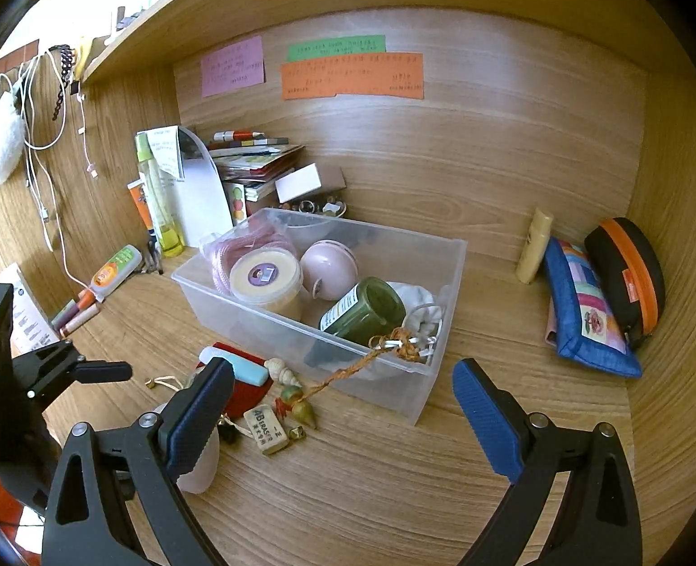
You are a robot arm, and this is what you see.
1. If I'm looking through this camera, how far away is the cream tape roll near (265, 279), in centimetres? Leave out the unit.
24.0
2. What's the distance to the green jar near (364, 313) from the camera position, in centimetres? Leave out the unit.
17.3
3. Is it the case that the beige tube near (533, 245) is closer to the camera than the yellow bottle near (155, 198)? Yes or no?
Yes.
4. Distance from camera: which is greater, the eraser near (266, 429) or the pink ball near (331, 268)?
pink ball
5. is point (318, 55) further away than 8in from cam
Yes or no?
Yes.
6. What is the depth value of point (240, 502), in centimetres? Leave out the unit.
14.4
